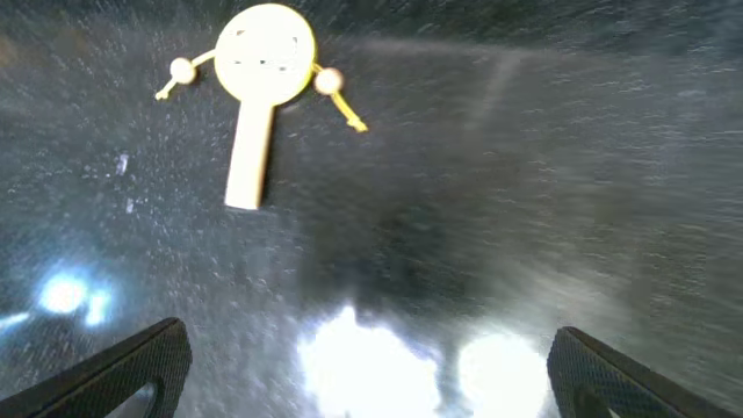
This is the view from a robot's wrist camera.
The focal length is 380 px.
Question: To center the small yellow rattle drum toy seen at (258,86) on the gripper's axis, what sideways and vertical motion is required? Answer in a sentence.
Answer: Centering the claw on the small yellow rattle drum toy seen at (258,86) means moving it 5.7 cm to the left and 4.0 cm up.

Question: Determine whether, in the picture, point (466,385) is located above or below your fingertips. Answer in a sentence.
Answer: Point (466,385) appears below the fingertips in the picture.

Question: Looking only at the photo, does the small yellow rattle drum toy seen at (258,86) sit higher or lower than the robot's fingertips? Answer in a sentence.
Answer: In the photo, the small yellow rattle drum toy seen at (258,86) appears higher than the robot's fingertips.

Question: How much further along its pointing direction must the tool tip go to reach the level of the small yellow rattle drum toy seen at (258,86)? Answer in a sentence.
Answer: Depth-wise, along the approach, the small yellow rattle drum toy seen at (258,86) lies in front of the fingers by 11.8 cm.

